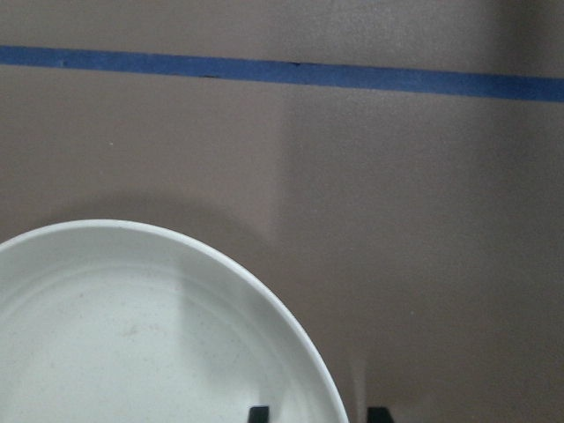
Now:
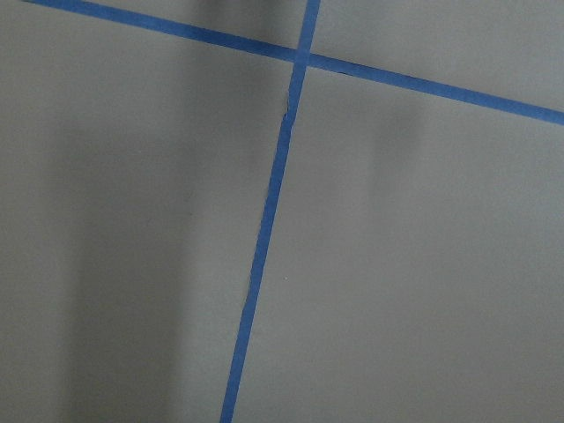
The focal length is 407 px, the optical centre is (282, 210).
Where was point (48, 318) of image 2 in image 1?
out of view
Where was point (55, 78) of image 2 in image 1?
[260, 196]
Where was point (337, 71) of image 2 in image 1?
out of view
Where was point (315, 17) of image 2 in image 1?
out of view
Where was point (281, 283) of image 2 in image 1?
out of view
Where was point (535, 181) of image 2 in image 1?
out of view
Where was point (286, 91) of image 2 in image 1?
out of view
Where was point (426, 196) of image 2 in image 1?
out of view
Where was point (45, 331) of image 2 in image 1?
out of view
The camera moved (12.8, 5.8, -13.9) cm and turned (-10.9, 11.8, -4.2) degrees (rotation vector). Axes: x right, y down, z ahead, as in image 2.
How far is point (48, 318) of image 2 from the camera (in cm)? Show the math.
In image 1: out of view, so can't triangulate
Estimated depth ≈ 32.5 cm
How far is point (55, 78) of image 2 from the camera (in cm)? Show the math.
In image 1: (260, 196)
Lens distortion: small
Corrected for the turn = (260, 196) rotated by (10.9, -11.8, 4.2) degrees = (176, 110)
Shift in x = 176 − 55 = 121 px
Pixels from centre = 176 − 282 = -106 px
Depth = (focal length × move right − pixels from centre × move ahead) ÷ shift = (407 × 12.8 − (-106) × (-13.9)) ÷ 121 = (5209.6 − 1473.4) ÷ 121 = 3736.2 ÷ 121 = 30.9 cm
